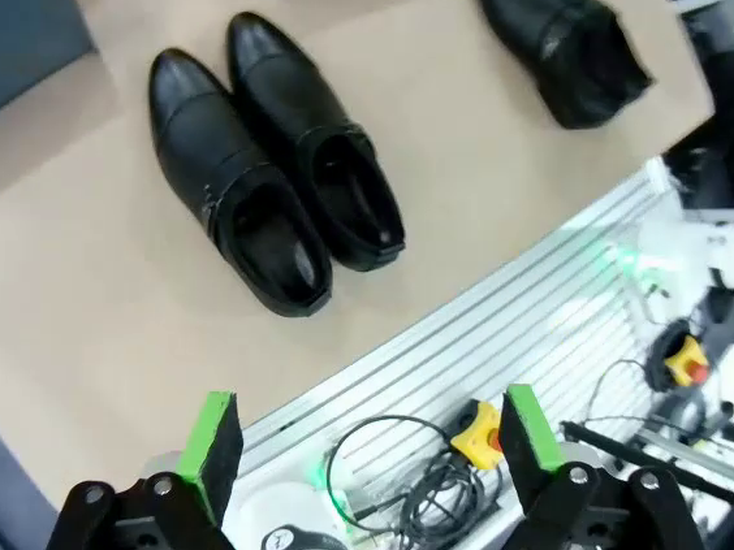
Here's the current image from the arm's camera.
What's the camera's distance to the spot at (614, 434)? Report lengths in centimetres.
Its depth is about 82.7 cm.
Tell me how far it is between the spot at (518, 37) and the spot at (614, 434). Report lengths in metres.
That's roughly 0.764 m.
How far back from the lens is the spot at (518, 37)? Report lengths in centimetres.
About 49.0 cm from the camera.
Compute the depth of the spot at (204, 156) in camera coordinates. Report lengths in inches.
It's 14.2 in away.
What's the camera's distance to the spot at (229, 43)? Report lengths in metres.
0.392 m from the camera.
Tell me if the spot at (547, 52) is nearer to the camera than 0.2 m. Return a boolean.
false
